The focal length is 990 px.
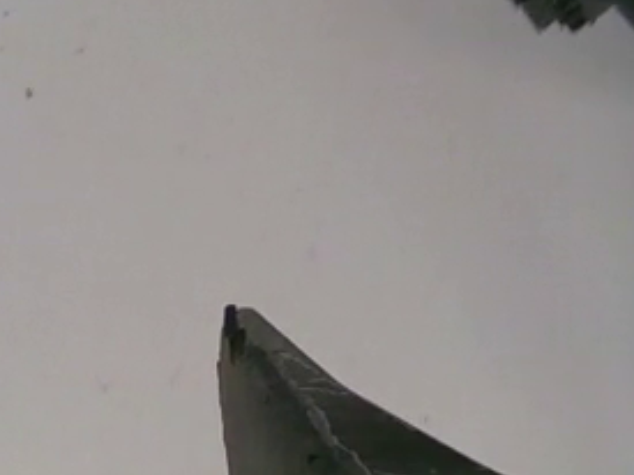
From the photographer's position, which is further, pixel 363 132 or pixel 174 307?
pixel 363 132

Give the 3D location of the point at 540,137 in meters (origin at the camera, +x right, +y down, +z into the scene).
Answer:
(0.098, -0.046, 0.486)

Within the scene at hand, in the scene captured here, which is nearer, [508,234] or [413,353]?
[413,353]

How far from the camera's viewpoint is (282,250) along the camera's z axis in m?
0.400

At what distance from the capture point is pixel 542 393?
1.612 ft

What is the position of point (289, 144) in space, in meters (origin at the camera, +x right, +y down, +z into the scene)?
(-0.012, -0.037, 0.400)

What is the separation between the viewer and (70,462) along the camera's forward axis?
0.346 m

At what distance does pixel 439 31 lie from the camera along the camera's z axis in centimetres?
44.7

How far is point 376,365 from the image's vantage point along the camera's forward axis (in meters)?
0.431

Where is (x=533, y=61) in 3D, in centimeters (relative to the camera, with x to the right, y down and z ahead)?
(9.4, -8.0, 48.1)

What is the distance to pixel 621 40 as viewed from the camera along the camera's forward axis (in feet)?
1.695

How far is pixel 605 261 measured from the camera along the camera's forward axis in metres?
0.513

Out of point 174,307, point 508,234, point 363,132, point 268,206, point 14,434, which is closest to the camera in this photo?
point 14,434

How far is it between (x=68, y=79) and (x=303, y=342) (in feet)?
0.469

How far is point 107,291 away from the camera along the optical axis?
1.159 feet

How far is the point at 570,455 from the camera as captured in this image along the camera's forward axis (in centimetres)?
50.3

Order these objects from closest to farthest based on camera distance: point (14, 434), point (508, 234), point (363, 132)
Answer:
point (14, 434), point (363, 132), point (508, 234)

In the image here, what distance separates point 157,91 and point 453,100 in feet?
0.476

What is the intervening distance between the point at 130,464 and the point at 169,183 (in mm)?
105

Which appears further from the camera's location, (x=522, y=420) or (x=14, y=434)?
(x=522, y=420)

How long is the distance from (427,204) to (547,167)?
0.074 m

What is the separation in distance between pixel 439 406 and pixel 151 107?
187 mm

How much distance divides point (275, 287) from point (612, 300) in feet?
0.636
